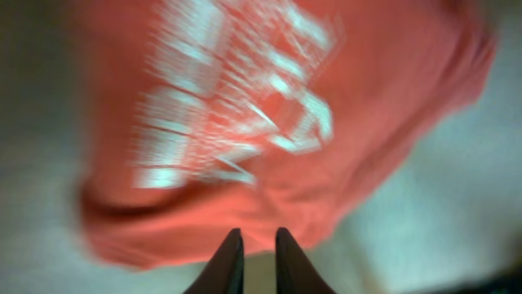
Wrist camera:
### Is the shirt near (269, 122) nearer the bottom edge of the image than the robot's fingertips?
no

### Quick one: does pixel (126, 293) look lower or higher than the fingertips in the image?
lower

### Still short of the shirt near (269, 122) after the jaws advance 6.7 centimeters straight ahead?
yes

